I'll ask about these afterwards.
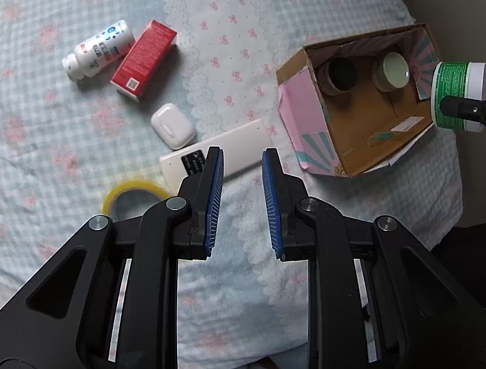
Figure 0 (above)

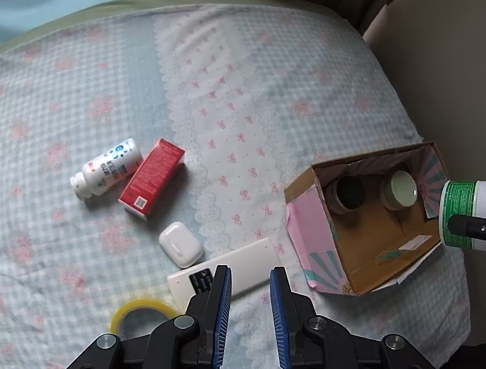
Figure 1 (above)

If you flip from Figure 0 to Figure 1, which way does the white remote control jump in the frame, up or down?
down

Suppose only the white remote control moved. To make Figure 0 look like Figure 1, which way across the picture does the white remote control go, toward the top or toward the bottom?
toward the bottom

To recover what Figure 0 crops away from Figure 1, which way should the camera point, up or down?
up

